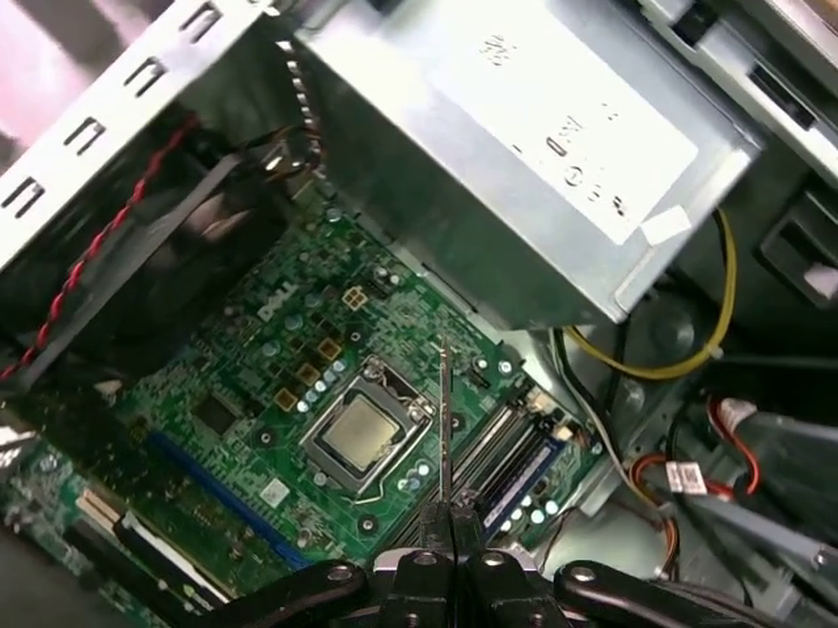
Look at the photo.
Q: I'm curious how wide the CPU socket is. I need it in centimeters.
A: 6.7 cm
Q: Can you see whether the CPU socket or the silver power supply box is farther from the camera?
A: the CPU socket
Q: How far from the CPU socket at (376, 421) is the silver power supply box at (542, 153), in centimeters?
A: 17.7 cm
